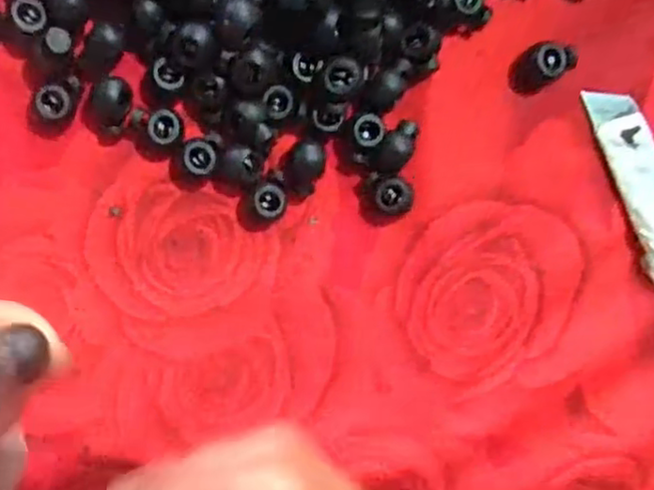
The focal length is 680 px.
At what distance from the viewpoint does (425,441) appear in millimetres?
271

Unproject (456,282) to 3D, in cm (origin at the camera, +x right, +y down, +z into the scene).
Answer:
(4.8, 1.5, 27.7)

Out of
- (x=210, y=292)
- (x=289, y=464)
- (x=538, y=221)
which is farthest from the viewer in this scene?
(x=538, y=221)

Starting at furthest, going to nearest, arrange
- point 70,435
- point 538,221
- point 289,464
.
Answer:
point 538,221 → point 70,435 → point 289,464

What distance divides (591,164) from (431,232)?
6.6 cm

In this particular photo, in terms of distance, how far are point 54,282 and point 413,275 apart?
13.7cm

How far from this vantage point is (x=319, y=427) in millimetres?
266

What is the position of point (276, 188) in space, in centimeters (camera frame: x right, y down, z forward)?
(-1.9, -2.0, 25.4)

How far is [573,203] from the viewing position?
28.8 cm

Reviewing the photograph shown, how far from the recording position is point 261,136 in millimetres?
248

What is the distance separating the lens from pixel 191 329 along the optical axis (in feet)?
0.834

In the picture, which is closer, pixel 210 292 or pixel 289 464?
pixel 289 464

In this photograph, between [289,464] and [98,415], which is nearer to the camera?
[289,464]

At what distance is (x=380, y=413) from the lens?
0.270 metres

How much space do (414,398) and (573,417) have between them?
0.066m

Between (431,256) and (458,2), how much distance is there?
0.298 ft

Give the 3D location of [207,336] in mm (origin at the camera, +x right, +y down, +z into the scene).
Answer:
(-46, 35, 255)

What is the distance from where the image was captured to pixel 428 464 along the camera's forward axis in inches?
10.66

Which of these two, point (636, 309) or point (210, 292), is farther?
point (636, 309)

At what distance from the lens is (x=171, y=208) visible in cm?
25.3

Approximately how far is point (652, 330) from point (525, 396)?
2.27 inches

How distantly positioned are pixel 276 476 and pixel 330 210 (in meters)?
0.112

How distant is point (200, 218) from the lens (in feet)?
0.844
